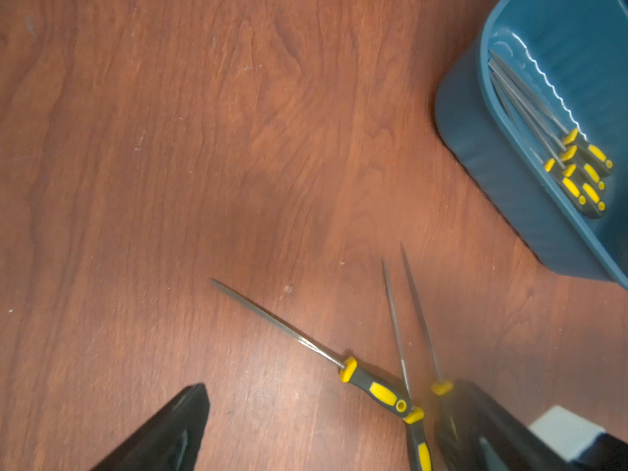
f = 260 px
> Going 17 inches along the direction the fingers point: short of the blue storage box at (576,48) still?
no
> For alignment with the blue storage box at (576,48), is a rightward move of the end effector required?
yes
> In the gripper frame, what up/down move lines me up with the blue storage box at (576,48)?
up 5.0 inches
